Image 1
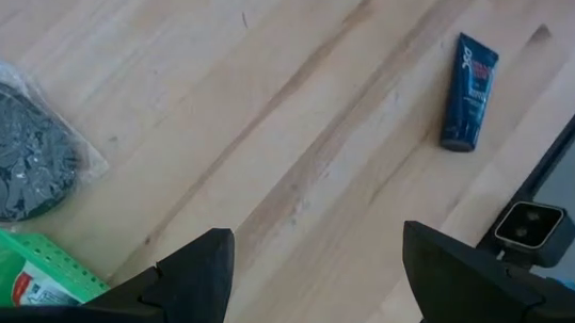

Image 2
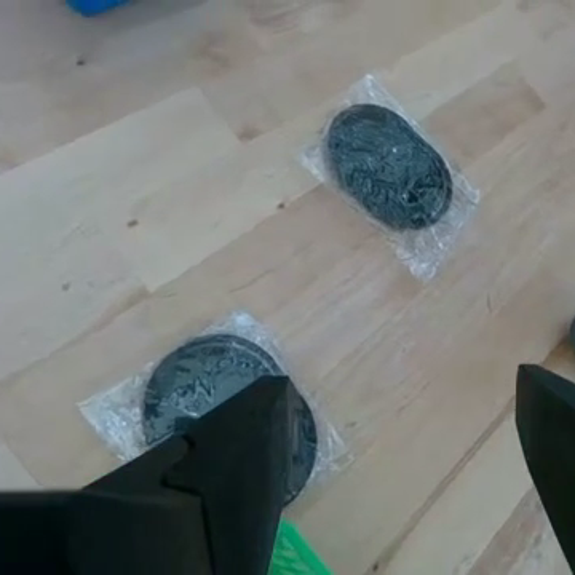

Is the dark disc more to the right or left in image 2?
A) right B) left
A
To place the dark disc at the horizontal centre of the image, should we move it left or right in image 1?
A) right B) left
A
